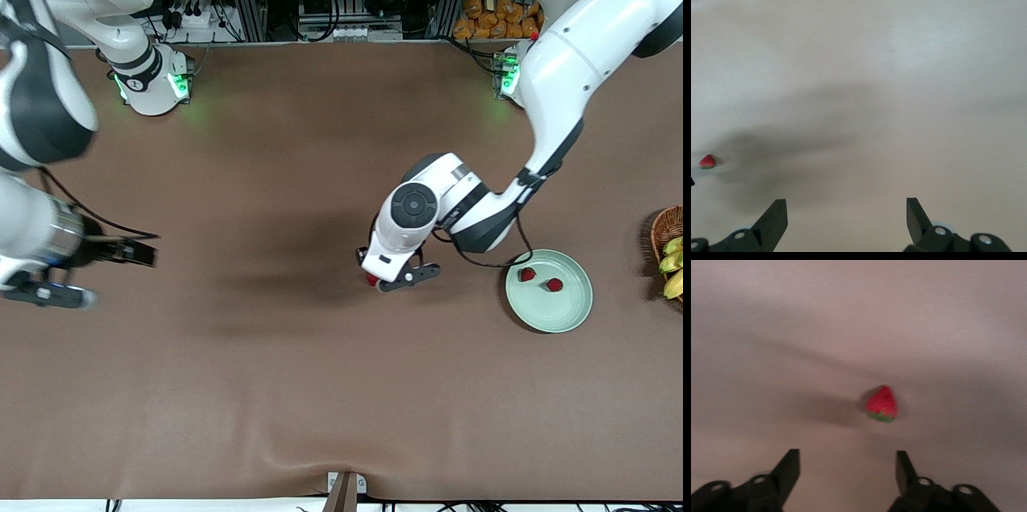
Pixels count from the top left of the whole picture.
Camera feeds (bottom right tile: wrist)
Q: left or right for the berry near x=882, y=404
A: right
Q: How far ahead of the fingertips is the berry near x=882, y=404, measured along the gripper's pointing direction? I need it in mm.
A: 38
